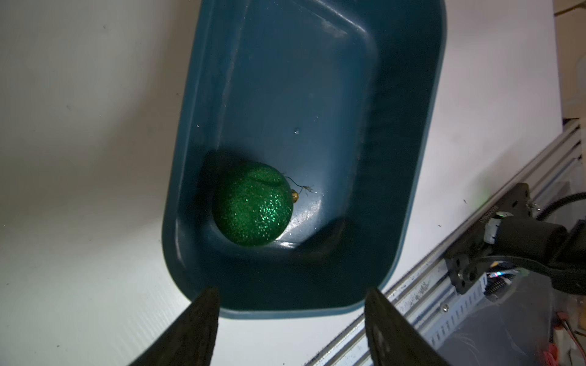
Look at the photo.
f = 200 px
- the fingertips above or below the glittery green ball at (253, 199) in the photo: Below.
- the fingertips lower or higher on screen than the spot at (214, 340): Higher.
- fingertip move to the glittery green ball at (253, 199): Left by 2.5 cm; up by 1.9 cm; forward by 5.2 cm.
